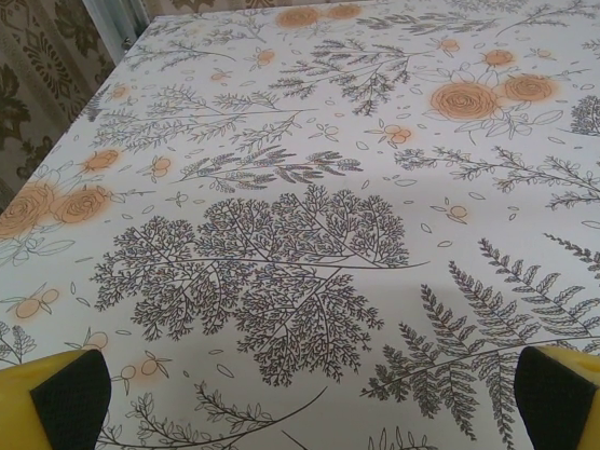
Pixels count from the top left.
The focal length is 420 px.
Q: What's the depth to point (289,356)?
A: Approximately 17.3 cm.
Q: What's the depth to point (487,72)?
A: Approximately 27.7 cm.
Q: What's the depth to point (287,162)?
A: Approximately 24.8 cm.
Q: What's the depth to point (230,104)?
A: Approximately 29.5 cm.
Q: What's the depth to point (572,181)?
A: Approximately 20.9 cm.
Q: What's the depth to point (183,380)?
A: Approximately 17.3 cm.
